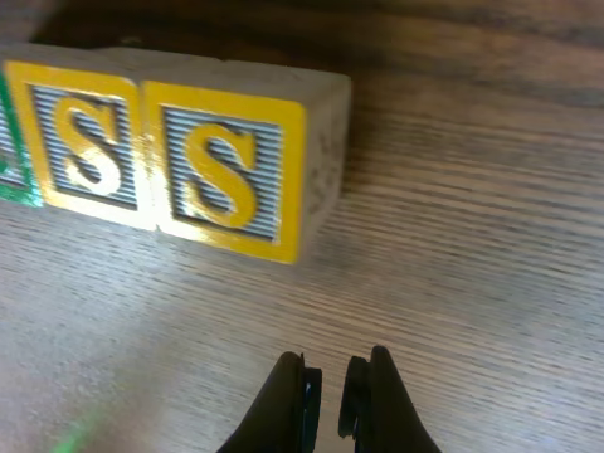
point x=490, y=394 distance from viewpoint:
11.2 centimeters
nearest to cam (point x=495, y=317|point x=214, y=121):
Point x=214, y=121
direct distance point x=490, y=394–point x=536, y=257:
4.5 centimeters
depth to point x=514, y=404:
11.1 centimeters
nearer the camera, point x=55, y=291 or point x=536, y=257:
Point x=536, y=257
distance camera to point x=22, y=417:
22.6 centimeters
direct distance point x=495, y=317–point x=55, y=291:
15.5 centimeters
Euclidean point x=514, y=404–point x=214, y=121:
10.8 centimeters
